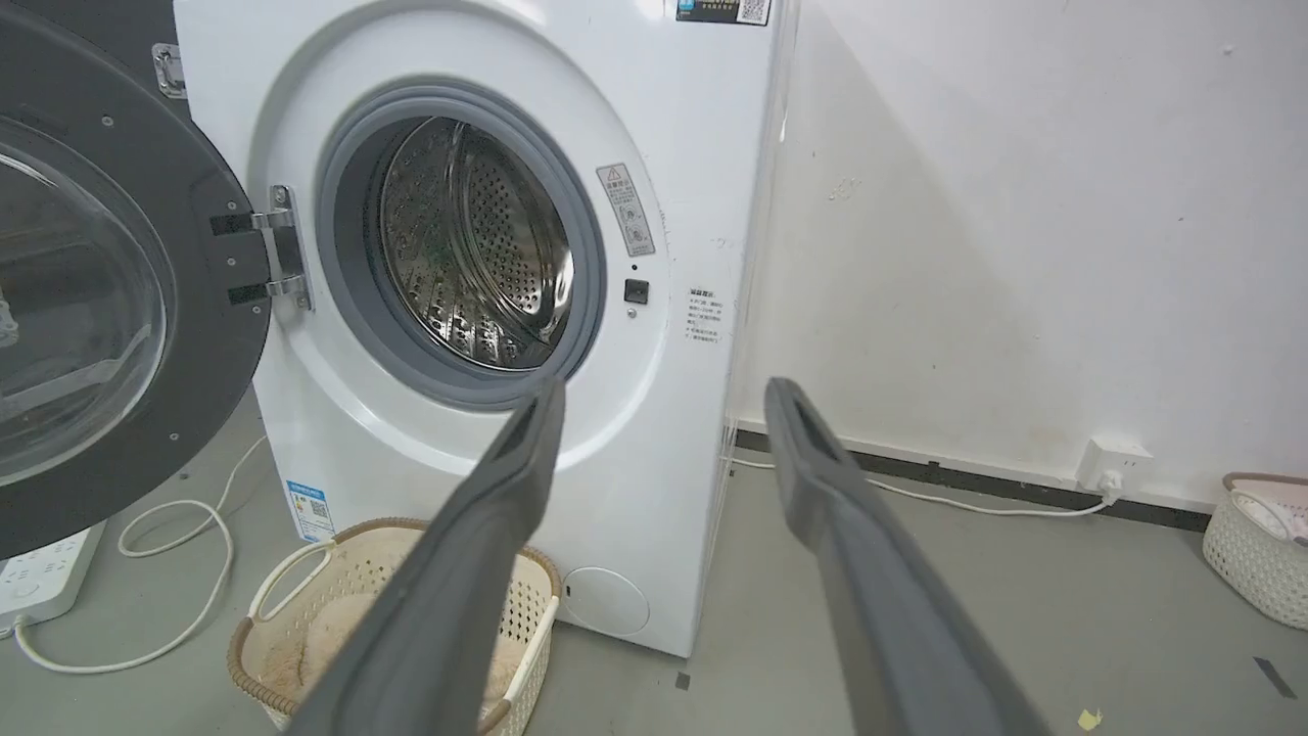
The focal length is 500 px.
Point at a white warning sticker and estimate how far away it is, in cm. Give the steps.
Position in the image: (619, 187)
Edges: (610, 165), (644, 255)
Size in the image = sqrt((644 - 610)**2 + (255 - 165)**2) = 96 px
True size ~ 8.1 cm
Depth = focal length * true size / size in the image = 500 * 8.1 / 96 = 42.2 cm
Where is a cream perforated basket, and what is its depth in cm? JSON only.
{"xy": [365, 553], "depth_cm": 62.3}
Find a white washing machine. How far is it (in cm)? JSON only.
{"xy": [556, 185], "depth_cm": 44.8}
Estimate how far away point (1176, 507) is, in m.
0.892
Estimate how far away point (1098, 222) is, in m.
0.773
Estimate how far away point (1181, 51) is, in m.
0.661
